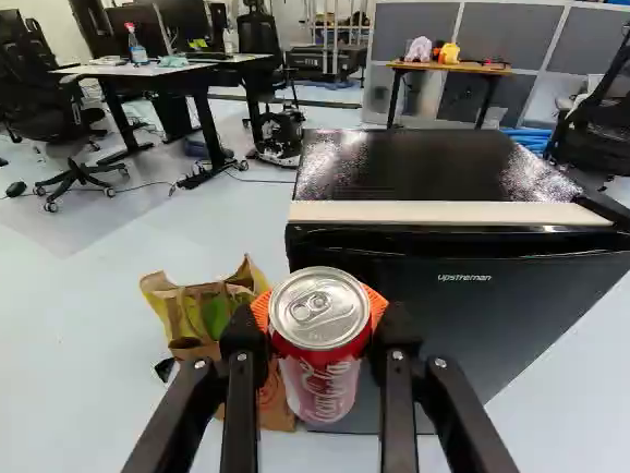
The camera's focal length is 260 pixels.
Need depth of the fridge at <482, 315> from the camera.
about 1.3 feet
Need depth of pixel <468, 9> from the camera.
about 7.9 feet
Need depth of pixel <49, 11> from the camera.
about 13.5 feet
Need depth of pixel <388, 12> from the camera.
about 8.6 feet
Need depth of pixel <137, 43> from the camera.
about 5.9 feet
